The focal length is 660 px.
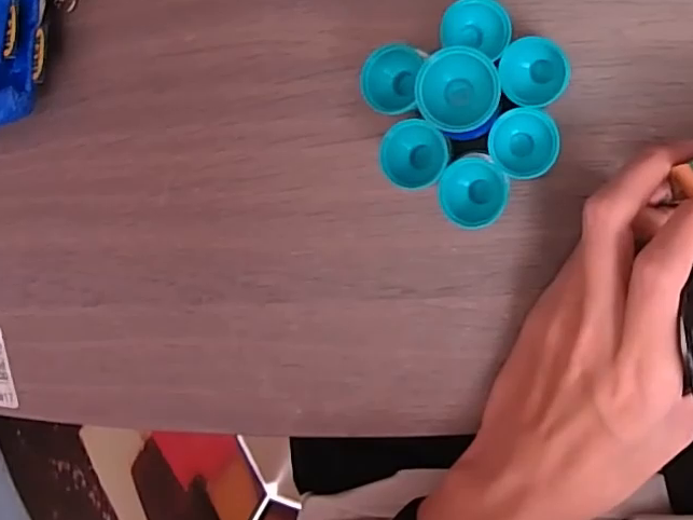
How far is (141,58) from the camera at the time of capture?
1.032 feet

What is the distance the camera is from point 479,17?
0.759 ft

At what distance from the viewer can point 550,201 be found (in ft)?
0.89

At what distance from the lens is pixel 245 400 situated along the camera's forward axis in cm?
32.9

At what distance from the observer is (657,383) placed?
0.21 metres

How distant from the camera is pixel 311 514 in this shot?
41.2 cm

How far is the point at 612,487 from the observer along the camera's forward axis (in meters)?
0.24

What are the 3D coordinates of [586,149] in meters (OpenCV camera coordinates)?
(0.100, -0.047, 0.264)

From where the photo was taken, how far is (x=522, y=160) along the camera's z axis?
0.24 m

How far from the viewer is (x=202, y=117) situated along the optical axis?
1.011 ft
